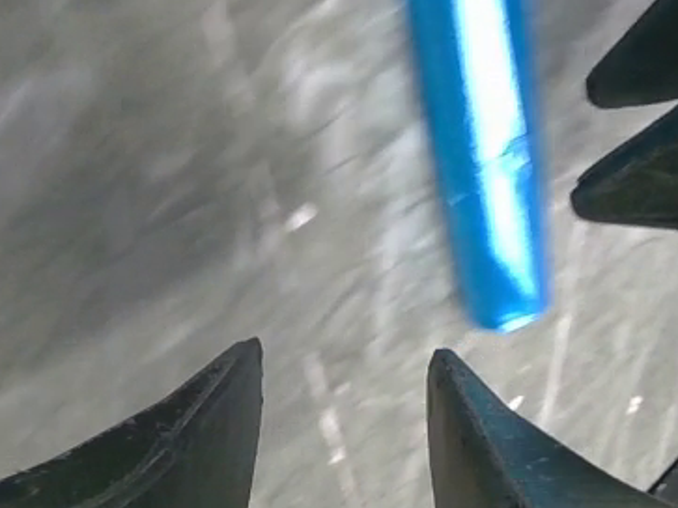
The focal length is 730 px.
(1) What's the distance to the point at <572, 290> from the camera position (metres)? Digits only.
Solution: 0.30
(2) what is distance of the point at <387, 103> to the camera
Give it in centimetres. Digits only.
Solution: 22
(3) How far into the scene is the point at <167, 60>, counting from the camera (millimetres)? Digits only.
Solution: 173
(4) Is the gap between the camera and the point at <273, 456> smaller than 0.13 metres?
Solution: no
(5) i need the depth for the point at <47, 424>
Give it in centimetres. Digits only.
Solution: 18
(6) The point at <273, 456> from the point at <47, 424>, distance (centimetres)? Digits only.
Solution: 7
